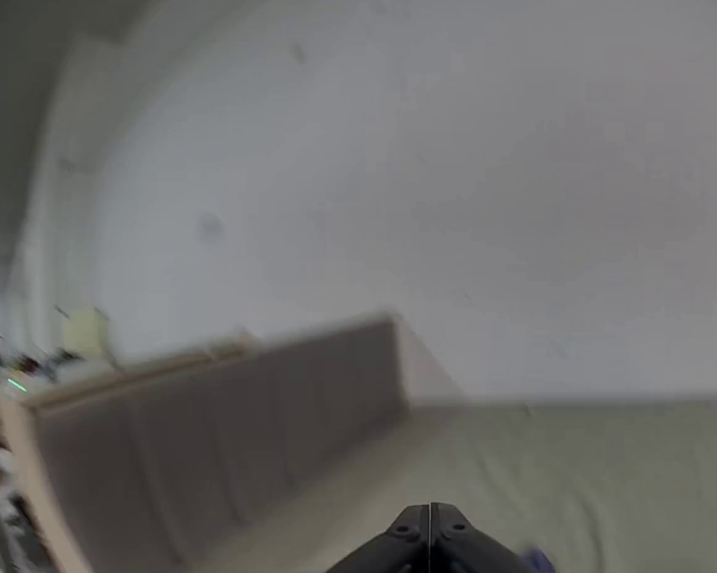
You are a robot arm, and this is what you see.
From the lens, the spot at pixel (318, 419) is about 33.1 inches away.
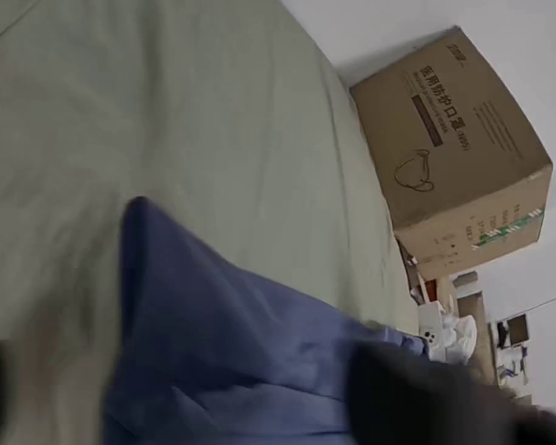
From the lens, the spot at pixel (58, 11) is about 7.2 inches away.
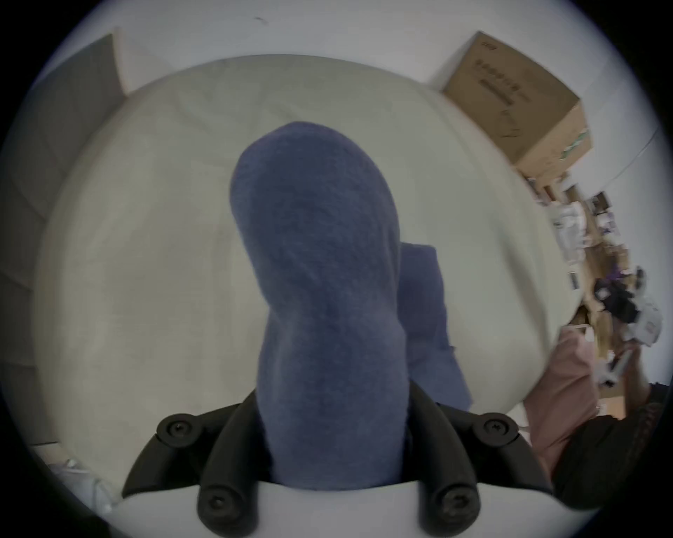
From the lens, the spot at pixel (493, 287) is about 9.2 inches away.
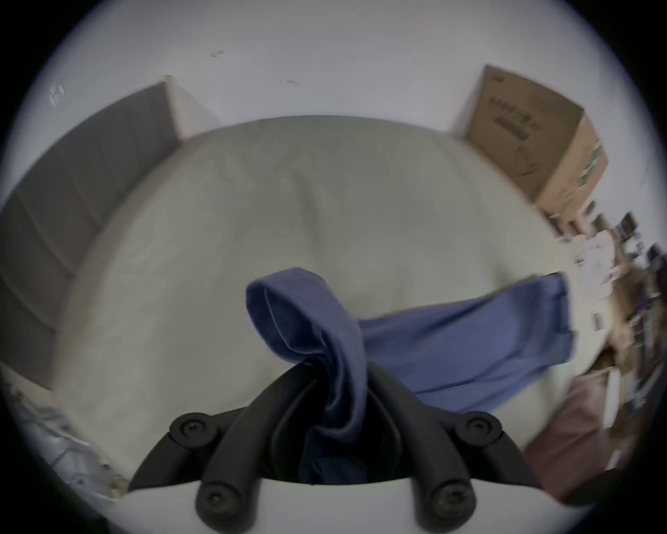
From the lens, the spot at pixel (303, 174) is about 16.4 inches away.
